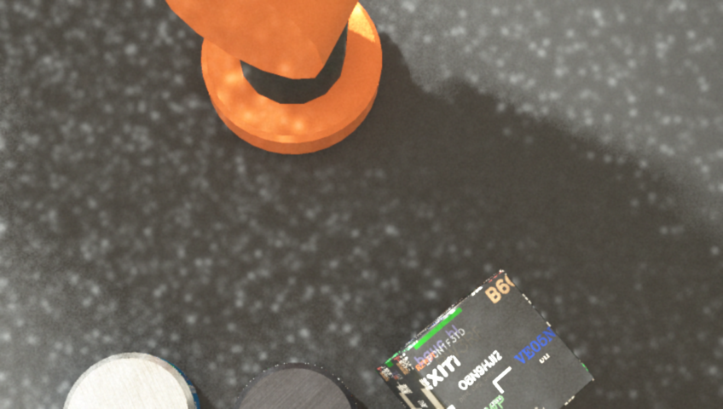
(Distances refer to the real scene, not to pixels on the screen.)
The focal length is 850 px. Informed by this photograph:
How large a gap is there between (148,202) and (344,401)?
20.1 centimetres

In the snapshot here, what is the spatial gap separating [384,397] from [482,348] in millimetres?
191

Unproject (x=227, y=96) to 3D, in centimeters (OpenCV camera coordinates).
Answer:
(-9.4, -7.6, 59.5)

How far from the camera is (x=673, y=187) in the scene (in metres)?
0.634

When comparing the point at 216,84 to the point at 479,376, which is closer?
the point at 479,376

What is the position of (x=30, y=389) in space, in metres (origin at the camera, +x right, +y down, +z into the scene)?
(-0.225, 0.126, 0.575)

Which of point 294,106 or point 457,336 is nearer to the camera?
point 457,336

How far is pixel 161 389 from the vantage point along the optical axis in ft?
1.789

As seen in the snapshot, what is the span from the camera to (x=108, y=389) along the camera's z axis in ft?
1.784

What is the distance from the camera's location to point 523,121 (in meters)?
0.640

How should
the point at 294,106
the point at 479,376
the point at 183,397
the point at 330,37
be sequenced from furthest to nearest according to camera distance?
the point at 294,106 → the point at 183,397 → the point at 330,37 → the point at 479,376

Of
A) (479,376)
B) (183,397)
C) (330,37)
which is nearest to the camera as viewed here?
(479,376)

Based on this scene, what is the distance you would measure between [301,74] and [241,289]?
0.189 meters

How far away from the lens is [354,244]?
61.0 centimetres

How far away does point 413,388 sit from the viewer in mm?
467

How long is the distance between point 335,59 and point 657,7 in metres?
0.281

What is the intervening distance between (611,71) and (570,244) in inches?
5.59

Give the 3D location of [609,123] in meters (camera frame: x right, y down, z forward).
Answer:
(0.188, -0.061, 0.643)

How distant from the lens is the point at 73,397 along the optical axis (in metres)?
0.541

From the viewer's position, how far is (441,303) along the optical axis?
604mm

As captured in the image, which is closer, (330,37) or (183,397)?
(330,37)

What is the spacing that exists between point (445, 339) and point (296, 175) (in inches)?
9.53

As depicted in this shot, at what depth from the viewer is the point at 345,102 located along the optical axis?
0.598 meters
